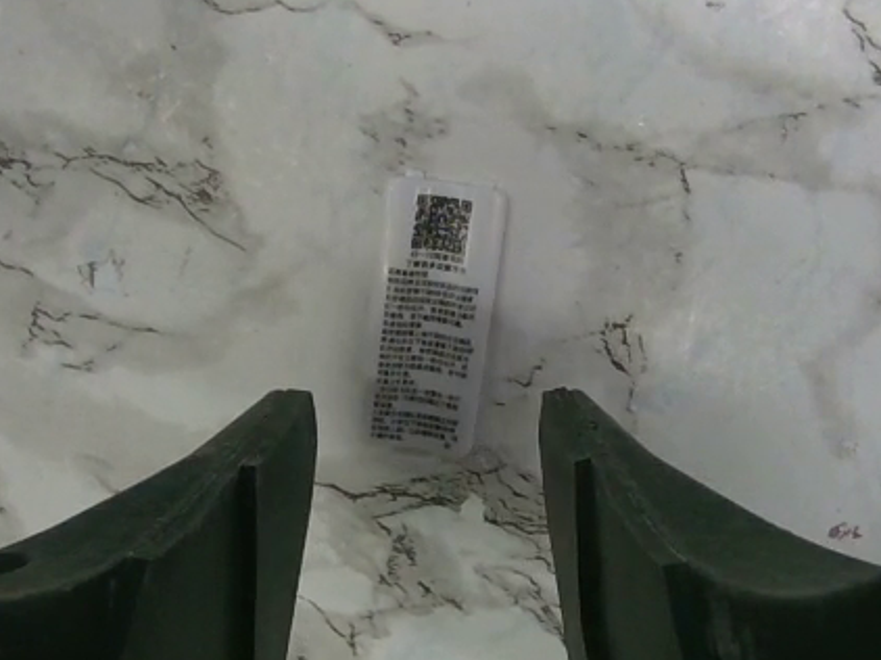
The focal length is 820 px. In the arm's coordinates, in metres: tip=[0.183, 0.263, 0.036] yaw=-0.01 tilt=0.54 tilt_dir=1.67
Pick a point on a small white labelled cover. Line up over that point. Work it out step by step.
Small white labelled cover: pixel (439, 310)
Going straight down, the gripper lands at: (438, 361)
Gap right in the picture ≈ 0.001 m
Gap up in the picture ≈ 0.011 m
Picture right, in the arm's axes = (cos(yaw), sin(yaw)) = (cos(-0.01), sin(-0.01)) = (1.000, -0.010)
Picture up, in the arm's axes = (-sin(yaw), cos(yaw)) = (0.010, 1.000)
Move = gap right × picture right + gap up × picture up = 0.001 × (1.000, -0.010) + 0.011 × (0.010, 1.000) = (0.001, 0.011) m
New position = tip + move = (0.183, 0.263) + (0.001, 0.011) = (0.184, 0.274) m
Length of the move = √(0.001² + 0.011²) = 0.011 m
Lined up before moving (within 0.02 m)? 0.011 < 0.02, so yes
